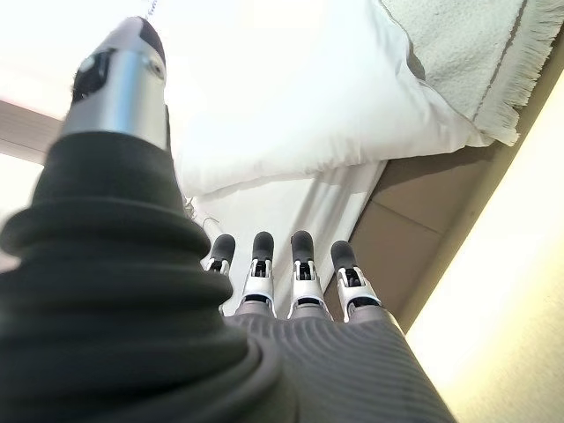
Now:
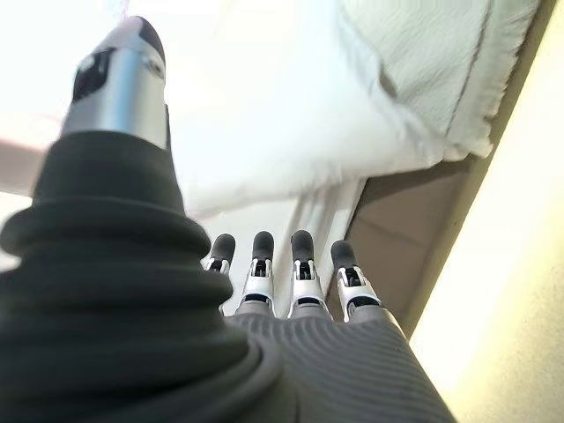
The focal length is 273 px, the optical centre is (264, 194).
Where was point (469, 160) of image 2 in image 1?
[493, 149]
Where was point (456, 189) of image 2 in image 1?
[476, 177]
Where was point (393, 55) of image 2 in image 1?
[424, 37]
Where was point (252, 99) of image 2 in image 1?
[277, 77]
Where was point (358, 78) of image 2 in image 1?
[386, 57]
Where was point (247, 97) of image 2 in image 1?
[272, 75]
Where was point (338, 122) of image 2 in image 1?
[362, 100]
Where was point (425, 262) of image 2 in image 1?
[435, 248]
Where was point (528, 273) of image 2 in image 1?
[541, 271]
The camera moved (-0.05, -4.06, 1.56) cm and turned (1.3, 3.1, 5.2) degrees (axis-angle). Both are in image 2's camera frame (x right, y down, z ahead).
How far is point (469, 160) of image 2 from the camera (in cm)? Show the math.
In image 1: (493, 149)
Lens distortion: too large to triangulate
Depth ≈ 49.1 cm
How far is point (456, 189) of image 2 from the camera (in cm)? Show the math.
In image 1: (476, 177)
Lens distortion: too large to triangulate
Depth ≈ 49.6 cm
